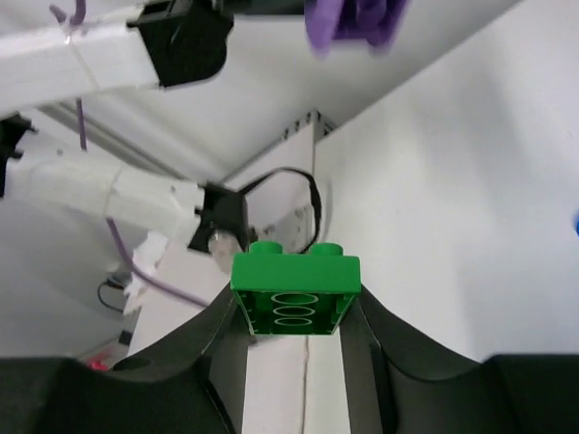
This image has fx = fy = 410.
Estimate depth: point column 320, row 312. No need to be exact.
Maybe 12 cm.
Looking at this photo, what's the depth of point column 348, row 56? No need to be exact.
About 69 cm from the camera.
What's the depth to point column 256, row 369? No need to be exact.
Looks like 53 cm.
